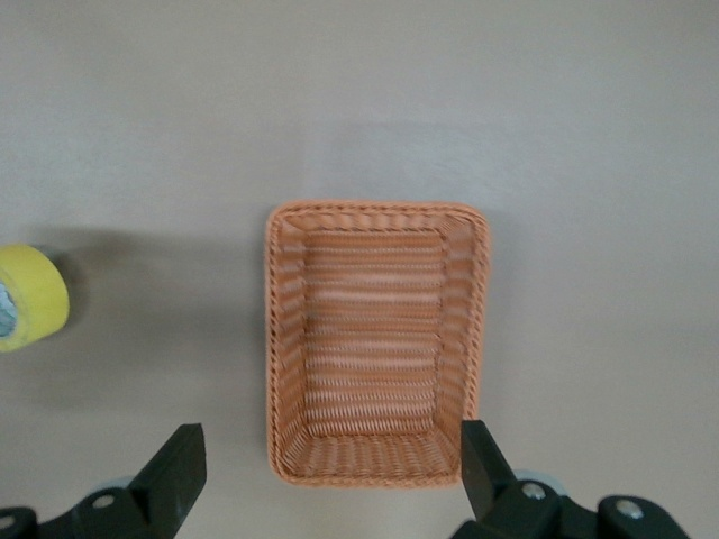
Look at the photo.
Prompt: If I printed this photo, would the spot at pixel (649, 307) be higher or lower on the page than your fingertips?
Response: The spot at pixel (649, 307) is higher in the photo.

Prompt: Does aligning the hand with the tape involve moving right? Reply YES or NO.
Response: NO.

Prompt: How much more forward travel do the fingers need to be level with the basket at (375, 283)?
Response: It's 37.8 cm.

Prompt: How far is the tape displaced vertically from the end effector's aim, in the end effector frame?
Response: 0.5 cm up in the wrist view.

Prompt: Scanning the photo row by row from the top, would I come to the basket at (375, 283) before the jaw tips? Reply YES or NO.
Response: YES.

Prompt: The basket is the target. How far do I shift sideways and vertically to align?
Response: Approximately 3.1 cm to the right and 0.1 cm up.

